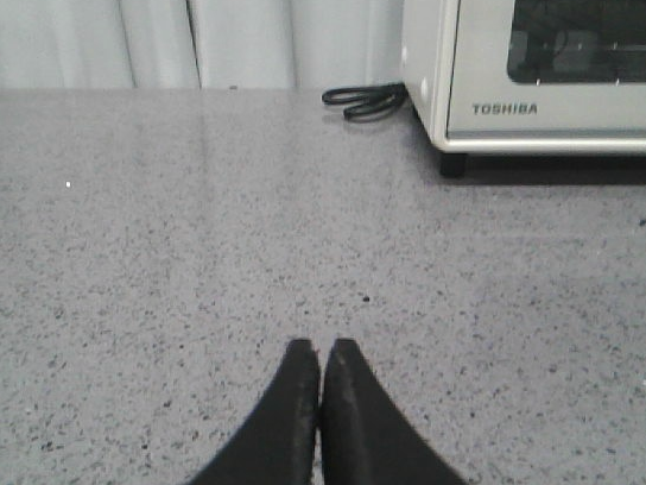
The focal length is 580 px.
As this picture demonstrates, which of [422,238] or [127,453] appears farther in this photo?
[422,238]

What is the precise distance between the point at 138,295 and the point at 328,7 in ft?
1.455

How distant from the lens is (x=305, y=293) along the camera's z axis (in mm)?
284

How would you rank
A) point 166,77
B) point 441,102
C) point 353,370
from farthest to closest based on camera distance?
point 166,77 > point 441,102 > point 353,370

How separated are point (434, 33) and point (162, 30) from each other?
35.7 centimetres

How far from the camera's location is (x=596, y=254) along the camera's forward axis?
0.312m

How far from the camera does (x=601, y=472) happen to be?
7.58 inches

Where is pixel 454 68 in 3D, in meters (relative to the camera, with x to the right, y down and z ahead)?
(0.081, -0.107, 0.356)

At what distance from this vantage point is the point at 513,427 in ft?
0.687

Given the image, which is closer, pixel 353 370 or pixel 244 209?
pixel 353 370

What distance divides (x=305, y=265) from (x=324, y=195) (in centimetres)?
9.1

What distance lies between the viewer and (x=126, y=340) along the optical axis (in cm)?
25.5

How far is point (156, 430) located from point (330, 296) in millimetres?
103

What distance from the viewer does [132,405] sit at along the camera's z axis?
0.221m

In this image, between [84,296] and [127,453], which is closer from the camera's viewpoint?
[127,453]

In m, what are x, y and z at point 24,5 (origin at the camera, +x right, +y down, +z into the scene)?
(-0.313, -0.249, 0.609)

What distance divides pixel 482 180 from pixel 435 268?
0.125m

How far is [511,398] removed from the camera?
0.727 ft

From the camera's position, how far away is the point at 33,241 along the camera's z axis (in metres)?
0.335

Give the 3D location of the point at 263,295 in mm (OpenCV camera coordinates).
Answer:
(-29, 25, 284)

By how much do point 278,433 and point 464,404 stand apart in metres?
0.155

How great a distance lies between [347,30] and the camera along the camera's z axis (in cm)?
62.8

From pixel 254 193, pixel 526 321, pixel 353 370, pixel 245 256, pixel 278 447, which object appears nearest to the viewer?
pixel 278 447
